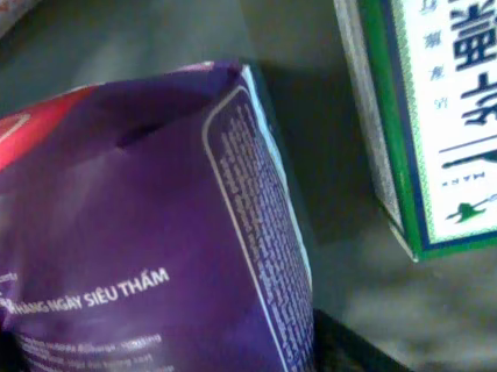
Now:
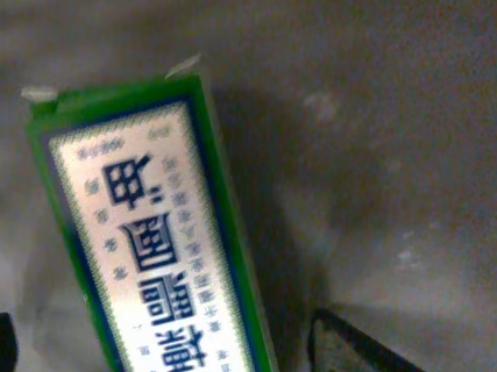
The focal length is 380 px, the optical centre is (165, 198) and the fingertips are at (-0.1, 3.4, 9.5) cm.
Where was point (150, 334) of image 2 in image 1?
[445, 14]
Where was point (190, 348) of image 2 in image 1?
out of view
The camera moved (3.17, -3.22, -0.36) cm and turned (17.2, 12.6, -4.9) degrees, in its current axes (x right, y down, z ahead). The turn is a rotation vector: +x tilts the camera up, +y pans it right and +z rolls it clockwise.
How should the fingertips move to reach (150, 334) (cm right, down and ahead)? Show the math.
Same point in image 1: (445, 14)
Lens distortion: small
Without the rotation = (445, 14) rotated by (-17.2, -12.6, 4.9) degrees = (324, 170)
Disparity in x = 324 - 150 = 174 px
Pixels from centre = 324 - 165 = 159 px
Depth = (focal length · move right - pixels from centre · move ahead) / disparity = (380 · 3.17 - 159 · (-0.36)) / 174 = (1204.6 - (-57.24)) / 174 = 1261.84 / 174 = 7.3 cm
Right of the camera = (x - centre x) · depth / focal length = (150 - 165) · 7.3 / 380 = -0.3 cm
Down from the camera = (y - centre y) · depth / focal length = (334 - 198) · 7.3 / 380 = 2.6 cm
From the fingertips = (right, down, depth) - fingertips = (-0.3, 2.6, 7.3) - (-0.1, 3.4, 9.5) = (-0.2, -0.8, -2.2) cm
Would closing now pinch that exact spot? maybe
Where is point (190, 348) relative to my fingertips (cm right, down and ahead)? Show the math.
Same point in image 1: out of view, so can't triangulate
Depth ≈ 7.5 cm
Right of the camera = (x - centre x) · depth / focal length = (190 - 165) · 7.5 / 380 = 0.5 cm
Down from the camera = (y - centre y) · depth / focal length = (348 - 198) · 7.5 / 380 = 3.0 cm
From the fingertips = (right, down, depth) - fingertips = (0.5, 3.0, 7.5) - (-0.1, 3.4, 9.5) = (0.6, -0.4, -2.0) cm
Would closing now pinch that exact spot? maybe
